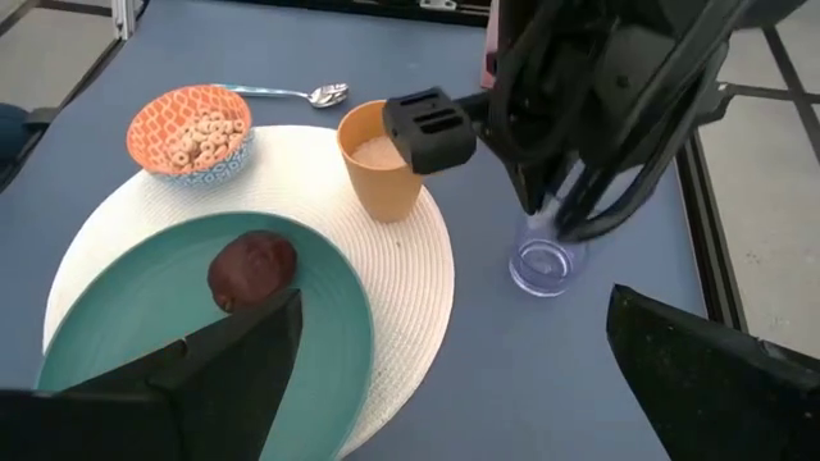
Where do I need to move, side to side and up and down, to be pointing at the plate at column 144, row 305? Answer in cm. A rough figure will do. Leave out the unit. Count right and down as positive.

[-25, 13]

Give me the in-plane correction for aiming the gripper at the bowl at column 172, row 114. Answer in cm. A rough figure will do. Leave out the unit. Count right and down as positive.

[-27, -2]

Tool tip moves 63 centimetres along its heading. Still short of the bowl afterwards? Answer yes or no.

no

If the end effector travels 10 centimetres straight along where it's pointed, does it stop short of the cup at column 386, row 186? Answer yes or no.

yes

In a straight line, how far is the dark red fruit from the fingertips? Answer in cm. A rough figure will do. Leave out the unit.

25

